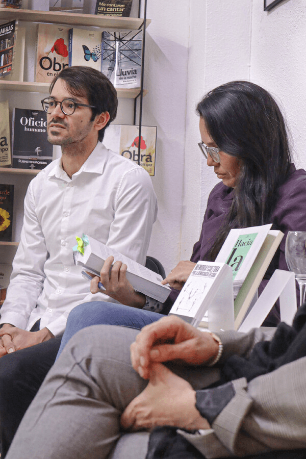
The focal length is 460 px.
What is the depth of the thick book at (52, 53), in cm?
267.4
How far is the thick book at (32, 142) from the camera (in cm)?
268.9
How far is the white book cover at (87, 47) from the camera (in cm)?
268.9
